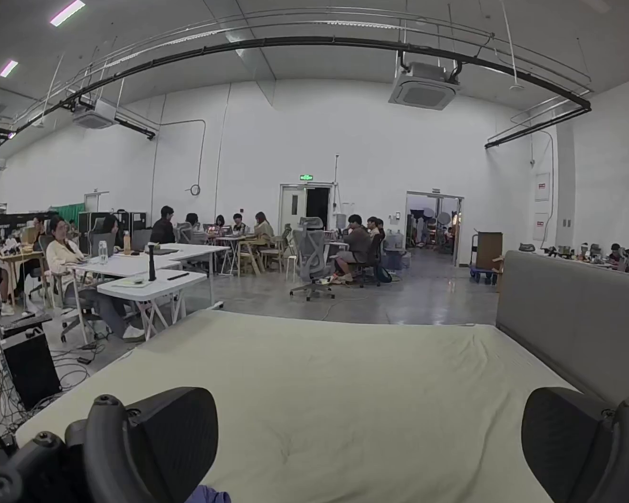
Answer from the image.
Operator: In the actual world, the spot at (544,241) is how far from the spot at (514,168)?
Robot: Approximately 8.1 feet.
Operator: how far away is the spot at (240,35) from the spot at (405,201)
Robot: approx 19.3 feet
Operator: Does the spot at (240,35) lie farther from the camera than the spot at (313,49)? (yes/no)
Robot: no
